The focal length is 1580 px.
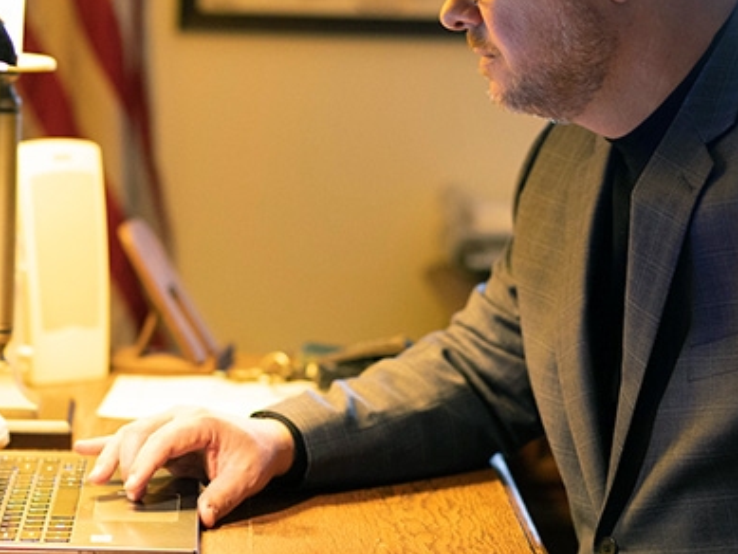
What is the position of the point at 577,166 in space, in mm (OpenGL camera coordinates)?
(222, 118, -1704)

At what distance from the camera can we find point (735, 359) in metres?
1.43

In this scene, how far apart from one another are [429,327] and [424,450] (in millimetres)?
1599

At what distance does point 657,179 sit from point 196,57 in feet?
5.59

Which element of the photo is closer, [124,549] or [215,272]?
[124,549]

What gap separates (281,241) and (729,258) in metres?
1.79

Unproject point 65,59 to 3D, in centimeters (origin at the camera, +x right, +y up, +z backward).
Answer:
(-56, 40, -293)

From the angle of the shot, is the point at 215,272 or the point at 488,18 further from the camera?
the point at 215,272

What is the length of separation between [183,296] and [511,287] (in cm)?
63

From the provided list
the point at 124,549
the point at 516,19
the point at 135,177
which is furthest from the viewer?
the point at 135,177

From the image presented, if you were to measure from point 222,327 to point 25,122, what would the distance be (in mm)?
591

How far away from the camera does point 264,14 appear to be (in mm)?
3045

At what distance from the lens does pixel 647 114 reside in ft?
5.23

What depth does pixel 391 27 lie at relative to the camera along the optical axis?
307 centimetres

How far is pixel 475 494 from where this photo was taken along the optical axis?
1.60 m

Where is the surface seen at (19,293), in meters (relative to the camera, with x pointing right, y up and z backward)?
(-0.44, -0.02, -2.00)

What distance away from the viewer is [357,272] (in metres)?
3.19

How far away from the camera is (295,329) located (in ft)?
10.5

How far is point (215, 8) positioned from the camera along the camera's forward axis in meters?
3.04

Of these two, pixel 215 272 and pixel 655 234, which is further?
pixel 215 272

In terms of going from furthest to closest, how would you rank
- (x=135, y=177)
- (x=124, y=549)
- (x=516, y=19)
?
(x=135, y=177), (x=516, y=19), (x=124, y=549)

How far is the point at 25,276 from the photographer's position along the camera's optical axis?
1.98 meters

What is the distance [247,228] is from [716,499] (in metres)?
1.82
